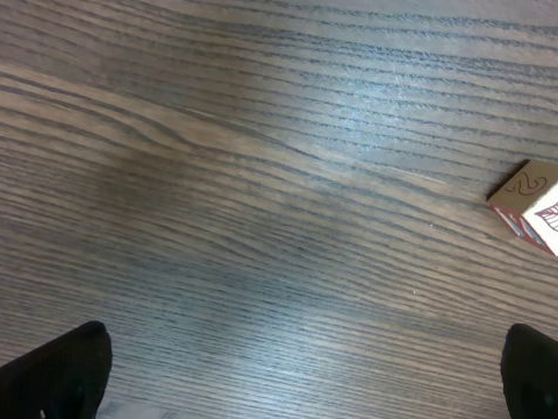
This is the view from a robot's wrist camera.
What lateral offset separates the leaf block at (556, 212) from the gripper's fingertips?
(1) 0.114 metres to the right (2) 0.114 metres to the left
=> 1
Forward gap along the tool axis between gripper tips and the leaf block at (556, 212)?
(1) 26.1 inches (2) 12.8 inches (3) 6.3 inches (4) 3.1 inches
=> 4
